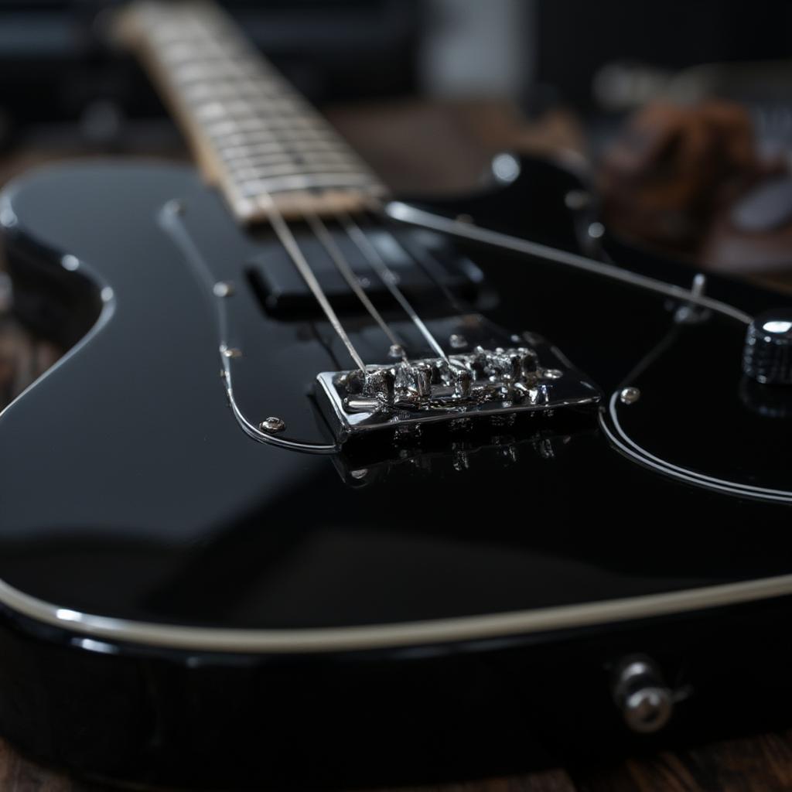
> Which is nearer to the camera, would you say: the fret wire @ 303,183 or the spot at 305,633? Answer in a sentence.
The spot at 305,633 is the nearer one.
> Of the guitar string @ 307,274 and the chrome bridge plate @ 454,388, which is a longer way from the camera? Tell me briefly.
Probably the guitar string.
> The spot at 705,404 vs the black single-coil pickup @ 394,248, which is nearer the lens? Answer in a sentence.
Pretty sure it's the spot at 705,404.
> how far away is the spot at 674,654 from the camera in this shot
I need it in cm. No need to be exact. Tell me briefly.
About 41cm.
